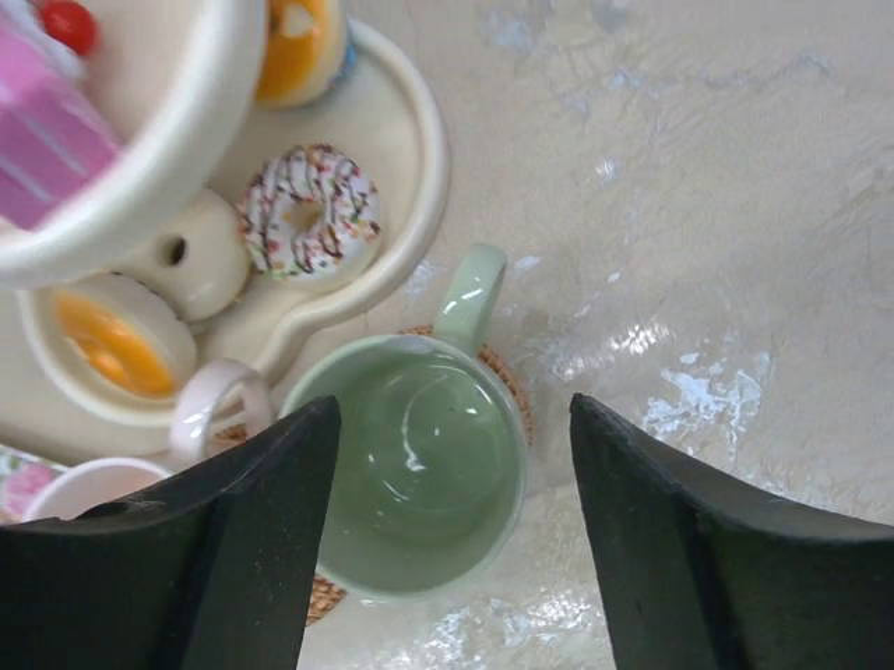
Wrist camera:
The camera sees the green mug at a depth of 0.26 meters.
Side to side, the width of the sprinkled donut near <314, 250> is about 0.06 meters.
